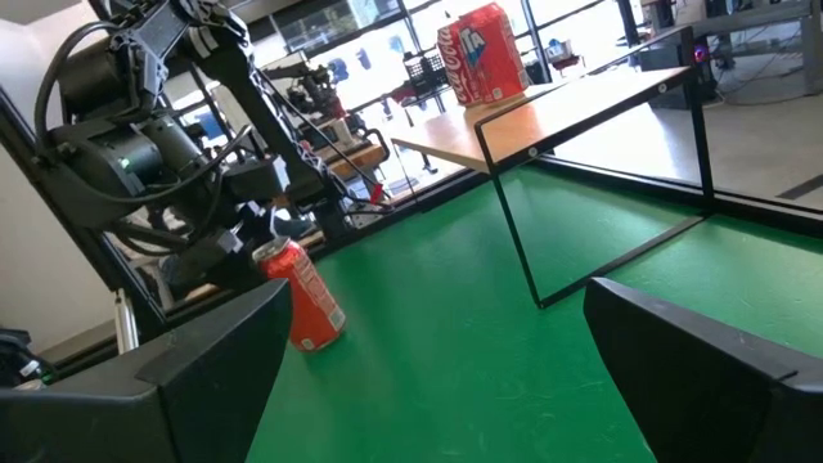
> How far should you strafe to line up with the red can located at (x=280, y=257) (cm)?
Left by 14.7 centimetres.
> If the end effector travels 50 centimetres straight along where it's pointed, does it stop short of the red can located at (x=280, y=257)? Reply YES or NO.
NO.
